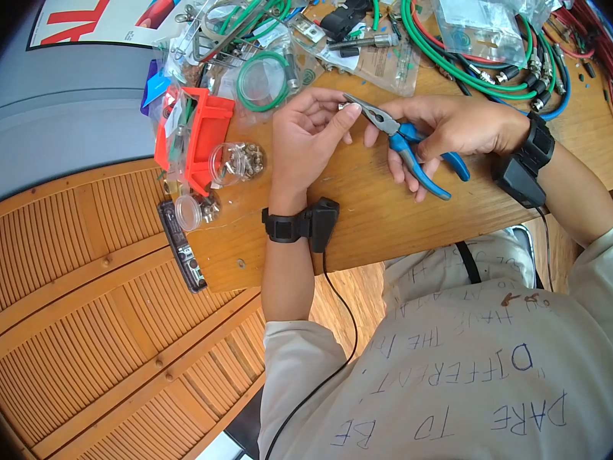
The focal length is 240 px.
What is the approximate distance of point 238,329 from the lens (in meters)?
1.00

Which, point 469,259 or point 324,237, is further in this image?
point 469,259

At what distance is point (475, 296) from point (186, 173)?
469 mm

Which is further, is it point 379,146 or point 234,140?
point 234,140

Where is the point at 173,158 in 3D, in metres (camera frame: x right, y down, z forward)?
(-0.208, -0.113, 0.317)

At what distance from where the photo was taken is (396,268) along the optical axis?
0.44 meters

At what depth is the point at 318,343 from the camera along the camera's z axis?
1.055 feet

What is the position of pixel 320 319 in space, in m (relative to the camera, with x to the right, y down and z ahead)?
(0.079, 0.536, 1.355)

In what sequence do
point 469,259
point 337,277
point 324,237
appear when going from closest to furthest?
point 324,237 < point 469,259 < point 337,277

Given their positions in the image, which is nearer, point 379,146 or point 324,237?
point 379,146

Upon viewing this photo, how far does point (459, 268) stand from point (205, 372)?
973 millimetres

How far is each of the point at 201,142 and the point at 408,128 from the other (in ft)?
0.94

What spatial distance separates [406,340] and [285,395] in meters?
0.18

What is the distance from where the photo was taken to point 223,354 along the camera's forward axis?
89.5 centimetres

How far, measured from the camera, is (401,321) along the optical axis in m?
0.33

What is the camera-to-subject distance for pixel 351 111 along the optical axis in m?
0.22

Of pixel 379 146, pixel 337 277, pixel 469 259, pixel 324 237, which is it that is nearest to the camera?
pixel 379 146

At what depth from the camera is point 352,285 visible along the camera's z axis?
1.21m

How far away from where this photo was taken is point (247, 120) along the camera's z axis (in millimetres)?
344

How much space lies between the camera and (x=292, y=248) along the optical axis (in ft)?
1.02

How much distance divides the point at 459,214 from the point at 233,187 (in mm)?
354

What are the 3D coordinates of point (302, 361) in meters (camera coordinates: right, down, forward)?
(-0.008, 0.181, 0.291)

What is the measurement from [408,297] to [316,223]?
0.24 m
